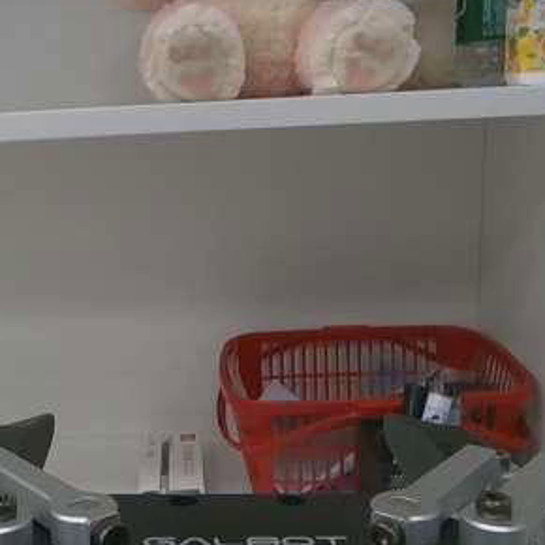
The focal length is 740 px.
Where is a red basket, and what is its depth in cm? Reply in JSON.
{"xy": [350, 373], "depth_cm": 74.0}
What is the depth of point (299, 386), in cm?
73.9
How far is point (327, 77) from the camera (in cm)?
49.4
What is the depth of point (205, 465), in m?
0.723
